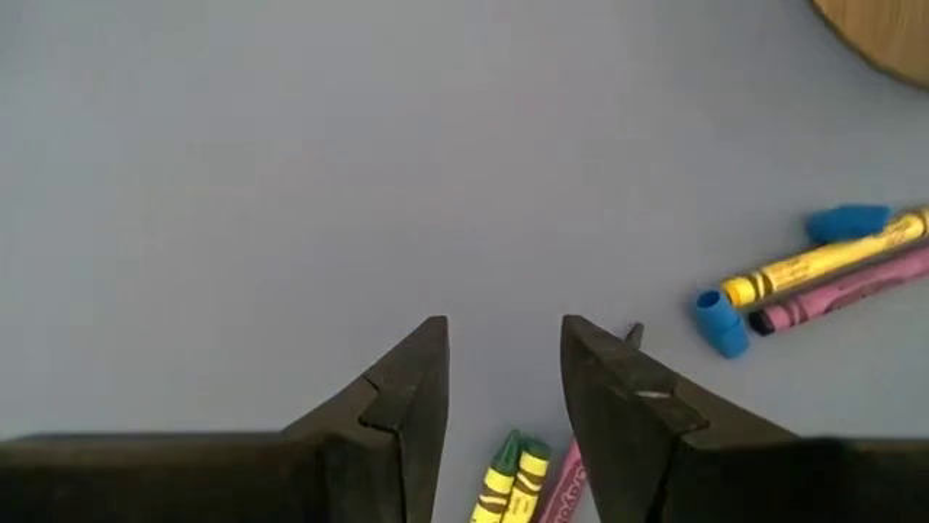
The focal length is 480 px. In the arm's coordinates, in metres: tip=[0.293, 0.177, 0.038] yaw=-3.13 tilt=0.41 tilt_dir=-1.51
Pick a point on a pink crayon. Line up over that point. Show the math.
Pink crayon: pixel (572, 480)
Spot straight below the gripper: (498, 323)
Offset right in the image ≈ 0.023 m
Offset up in the image ≈ -0.048 m
Image right, in the arm's axes = (cos(yaw), sin(yaw)) = (cos(-3.13), sin(-3.13)) = (-1.000, -0.012)
Image up, in the arm's axes = (-sin(yaw), cos(yaw)) = (0.012, -1.000)
Move = offset right × image right + offset up × image up = 0.023 × (-1.000, -0.012) + (-0.048) × (0.012, -1.000) = (-0.024, 0.048) m
New position = tip + move = (0.293, 0.177) + (-0.024, 0.048) = (0.269, 0.225) m
Length of the move = √((-0.024)² + 0.048²) = 0.054 m
Lined up to begin with (within 0.02 m)? 0.054 ≥ 0.02, so no
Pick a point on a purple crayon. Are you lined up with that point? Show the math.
Purple crayon: pixel (897, 270)
Spot straight below the gripper: (498, 323)
Offset right in the image ≈ 0.128 m
Offset up in the image ≈ 0.018 m
Image right, in the arm's axes = (cos(yaw), sin(yaw)) = (cos(-3.13), sin(-3.13)) = (-1.000, -0.012)
Image up, in the arm's axes = (-sin(yaw), cos(yaw)) = (0.012, -1.000)
Move = offset right × image right + offset up × image up = 0.128 × (-1.000, -0.012) + 0.018 × (0.012, -1.000) = (-0.128, -0.020) m
New position = tip + move = (0.293, 0.177) + (-0.128, -0.020) = (0.165, 0.157) m
Length of the move = √((-0.128)² + (-0.020)²) = 0.130 m
Lined up (within 0.02 m)? 0.130 ≥ 0.02, so no
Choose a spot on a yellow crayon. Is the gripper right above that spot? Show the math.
Yellow crayon: pixel (794, 270)
Spot straight below the gripper: (498, 323)
Offset right in the image ≈ 0.093 m
Offset up in the image ≈ 0.017 m
Image right, in the arm's axes = (cos(yaw), sin(yaw)) = (cos(-3.13), sin(-3.13)) = (-1.000, -0.012)
Image up, in the arm's axes = (-sin(yaw), cos(yaw)) = (0.012, -1.000)
Move = offset right × image right + offset up × image up = 0.093 × (-1.000, -0.012) + 0.017 × (0.012, -1.000) = (-0.093, -0.018) m
New position = tip + move = (0.293, 0.177) + (-0.093, -0.018) = (0.200, 0.159) m
Length of the move = √((-0.093)² + (-0.018)²) = 0.095 m
Lined up (within 0.02 m)? 0.095 ≥ 0.02, so no
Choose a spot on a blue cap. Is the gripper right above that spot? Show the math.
Blue cap: pixel (720, 324)
Spot straight below the gripper: (498, 323)
Offset right in the image ≈ 0.068 m
Offset up in the image ≈ 0.000 m
Image right, in the arm's axes = (cos(yaw), sin(yaw)) = (cos(-3.13), sin(-3.13)) = (-1.000, -0.012)
Image up, in the arm's axes = (-sin(yaw), cos(yaw)) = (0.012, -1.000)
Move = offset right × image right + offset up × image up = 0.068 × (-1.000, -0.012) + 0.000 × (0.012, -1.000) = (-0.068, -0.001) m
New position = tip + move = (0.293, 0.177) + (-0.068, -0.001) = (0.225, 0.176) m
Length of the move = √((-0.068)² + (-0.001)²) = 0.068 m
Lined up (within 0.02 m)? 0.068 ≥ 0.02, so no
